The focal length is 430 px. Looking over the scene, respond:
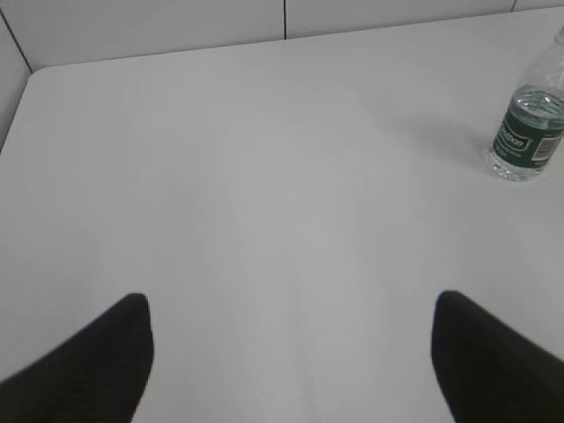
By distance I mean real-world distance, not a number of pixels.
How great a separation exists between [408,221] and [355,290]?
3.81 inches

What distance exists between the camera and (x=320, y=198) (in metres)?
0.45

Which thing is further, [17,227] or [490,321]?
[17,227]

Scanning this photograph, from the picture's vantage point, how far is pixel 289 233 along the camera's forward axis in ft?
1.39

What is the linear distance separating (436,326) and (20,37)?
2.286 feet

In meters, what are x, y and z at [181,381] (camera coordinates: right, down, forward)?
(-0.077, 0.141, 0.334)

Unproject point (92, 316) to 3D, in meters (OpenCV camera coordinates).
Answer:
(-0.162, 0.102, 0.374)

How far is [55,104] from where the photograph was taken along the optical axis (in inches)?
23.12

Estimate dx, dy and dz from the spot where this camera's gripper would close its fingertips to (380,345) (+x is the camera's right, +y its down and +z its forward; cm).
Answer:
(7.5, 8.2, 22.6)

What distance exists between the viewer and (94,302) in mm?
382

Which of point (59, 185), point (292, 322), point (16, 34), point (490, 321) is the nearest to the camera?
point (490, 321)

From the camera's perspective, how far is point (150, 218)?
445 millimetres

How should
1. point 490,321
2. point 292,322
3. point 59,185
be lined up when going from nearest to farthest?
point 490,321 → point 292,322 → point 59,185

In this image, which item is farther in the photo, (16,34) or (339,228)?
(16,34)

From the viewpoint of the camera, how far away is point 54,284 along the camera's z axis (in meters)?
0.40

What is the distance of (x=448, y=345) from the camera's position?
109 millimetres

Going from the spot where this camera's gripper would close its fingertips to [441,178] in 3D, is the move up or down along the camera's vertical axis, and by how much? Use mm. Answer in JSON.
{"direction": "up", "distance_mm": 55}

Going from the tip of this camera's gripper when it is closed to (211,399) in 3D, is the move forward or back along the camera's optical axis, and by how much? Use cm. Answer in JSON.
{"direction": "forward", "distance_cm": 20.4}

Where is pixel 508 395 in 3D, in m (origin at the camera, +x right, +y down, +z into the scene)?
(0.043, 0.038, 0.084)

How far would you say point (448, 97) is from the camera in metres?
0.56

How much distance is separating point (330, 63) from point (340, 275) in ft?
1.18

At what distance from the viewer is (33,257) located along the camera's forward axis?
0.42m

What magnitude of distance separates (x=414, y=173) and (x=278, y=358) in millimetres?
249

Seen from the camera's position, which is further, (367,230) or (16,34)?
(16,34)

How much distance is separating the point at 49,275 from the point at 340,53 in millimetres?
481

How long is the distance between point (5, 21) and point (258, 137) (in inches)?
15.59

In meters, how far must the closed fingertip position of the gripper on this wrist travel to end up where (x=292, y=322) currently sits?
0.25
